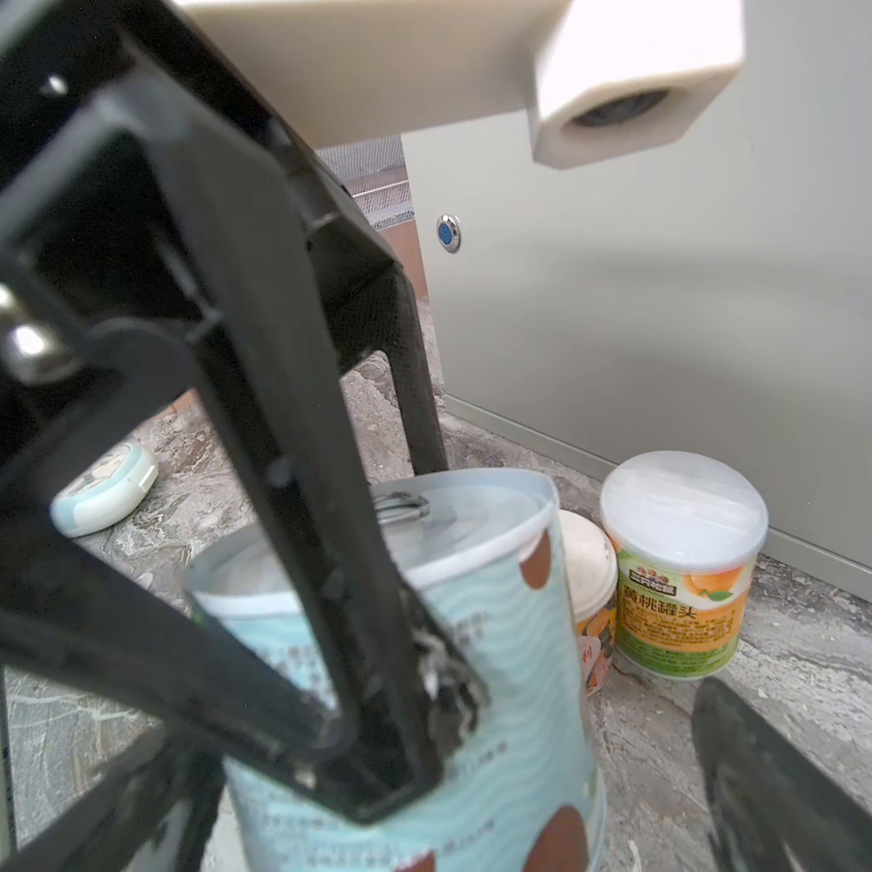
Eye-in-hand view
Left or right: which way must the jaws travel to line up with the orange-green can at pixel [681, 589]?
right
How far forward is the orange-green can at pixel [681, 589], measured from the fingertips along where the gripper points? Use cm. Roughly is fine.
10
From the wrist cam's point of view, where is the teal wave-patterned can at pixel [477, 680] relative to the gripper's aim, horizontally and vertically? Use cm. Roughly is fine. Positive means left and up.
(0, 3)
Distance of the teal wave-patterned can at pixel [477, 680] from the lens? Use cm. Roughly is fine.
7
